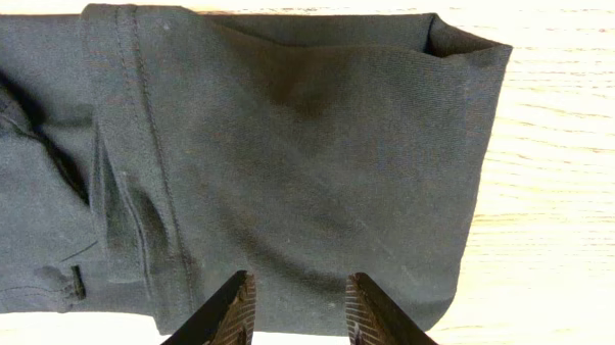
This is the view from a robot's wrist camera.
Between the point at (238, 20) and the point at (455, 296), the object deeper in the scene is the point at (455, 296).
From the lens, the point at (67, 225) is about seven inches away.
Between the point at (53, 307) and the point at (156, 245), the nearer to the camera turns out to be the point at (156, 245).
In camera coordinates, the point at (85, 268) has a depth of eight inches.
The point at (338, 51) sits six inches from the camera.
